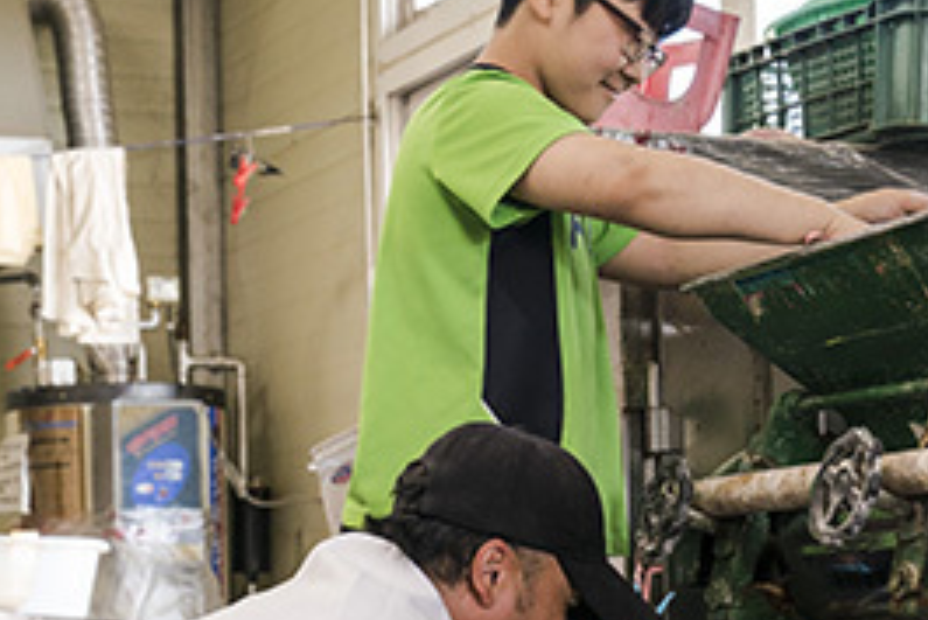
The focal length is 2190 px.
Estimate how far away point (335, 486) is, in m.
3.471
